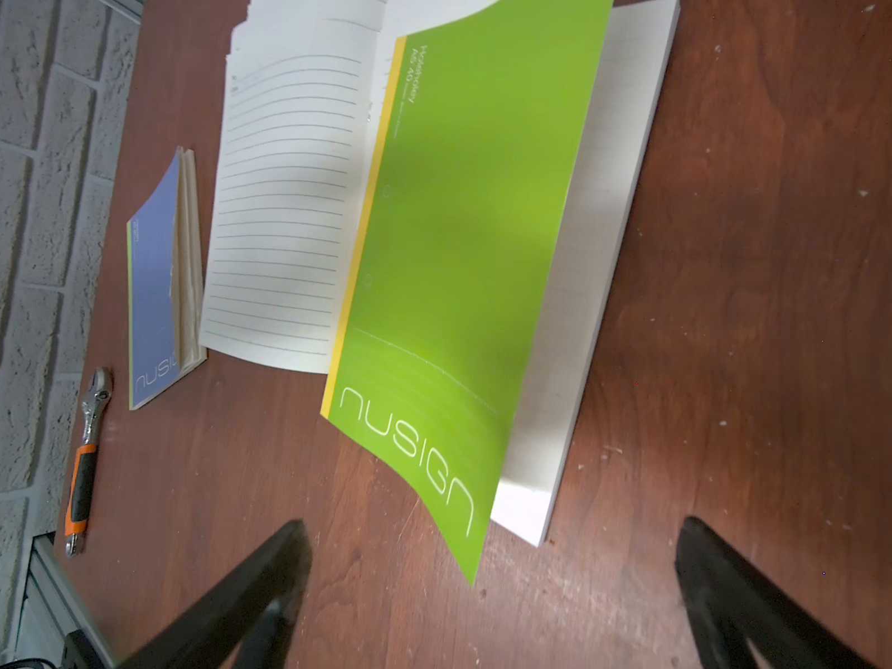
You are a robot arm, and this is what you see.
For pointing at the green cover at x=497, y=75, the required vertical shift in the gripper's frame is up.
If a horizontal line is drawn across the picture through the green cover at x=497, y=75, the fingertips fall below it.
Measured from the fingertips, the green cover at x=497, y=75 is 17.0 centimeters away.
